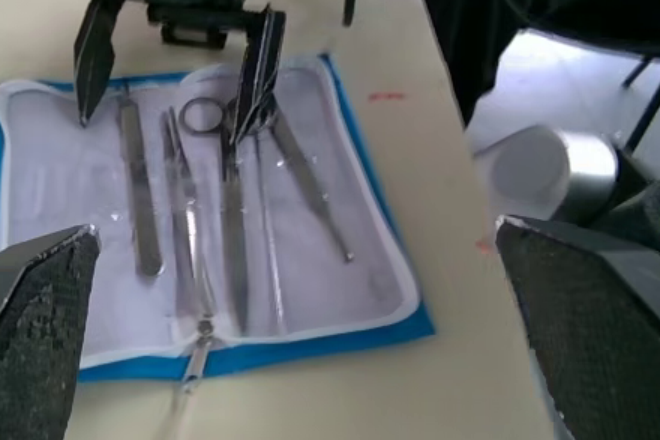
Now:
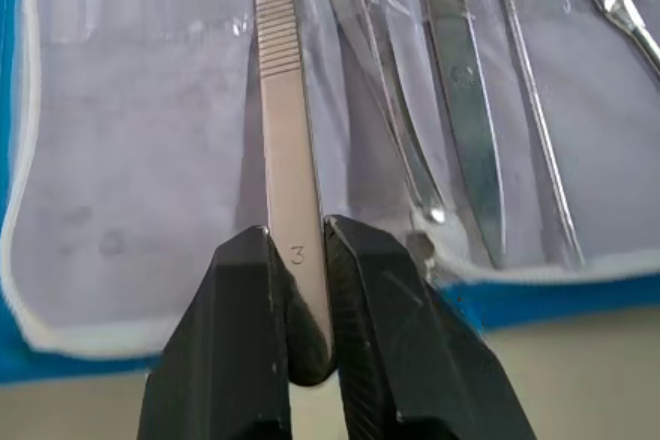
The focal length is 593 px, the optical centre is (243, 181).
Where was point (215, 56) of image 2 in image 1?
[106, 228]
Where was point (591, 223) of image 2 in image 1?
[294, 315]
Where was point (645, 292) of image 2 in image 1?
[316, 348]
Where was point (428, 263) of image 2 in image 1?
[209, 335]
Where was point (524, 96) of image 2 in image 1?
[267, 251]
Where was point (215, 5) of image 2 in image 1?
[109, 201]
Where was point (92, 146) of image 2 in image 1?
hidden
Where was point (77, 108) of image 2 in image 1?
hidden
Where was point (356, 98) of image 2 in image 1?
[180, 252]
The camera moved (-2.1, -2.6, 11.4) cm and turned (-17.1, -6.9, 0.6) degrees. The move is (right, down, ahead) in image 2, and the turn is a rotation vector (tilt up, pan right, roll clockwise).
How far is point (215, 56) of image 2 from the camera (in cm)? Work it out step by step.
Same point in image 1: (106, 228)
Lens distortion: small
Without the rotation = (106, 228) rotated by (17.1, 6.9, -0.6) degrees = (178, 51)
Shift in x = 178 - 215 = -37 px
Pixels from centre = 178 - 243 = -65 px
Depth = (focal length × move right - pixels from centre × move ahead) / shift = (593 × (-2.1) - (-65) × 11.4) / (-37) = (-1245.3 - (-741)) / (-37) = -504.3 / (-37) = 13.6 cm
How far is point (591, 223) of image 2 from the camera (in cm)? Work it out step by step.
Same point in image 1: (294, 315)
Lens distortion: small
Without the rotation = (294, 315) rotated by (17.1, 6.9, -0.6) degrees = (366, 135)
Shift in x = 366 - 591 = -225 px
Pixels from centre = 366 - 243 = 123 px
Depth = (focal length × move right - pixels from centre × move ahead) / shift = (593 × (-2.1) - 123 × 11.4) / (-225) = (-1245.3 - 1402.2) / (-225) = -2647.5 / (-225) = 11.8 cm
